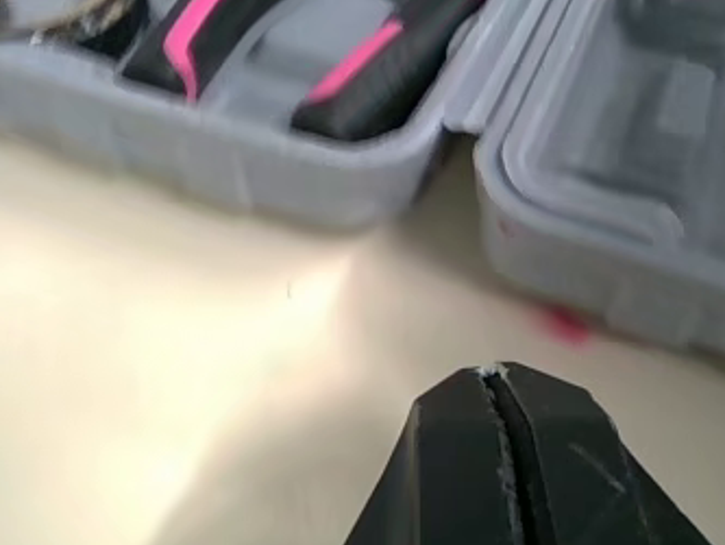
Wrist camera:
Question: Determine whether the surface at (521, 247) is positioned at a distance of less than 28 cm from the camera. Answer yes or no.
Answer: yes

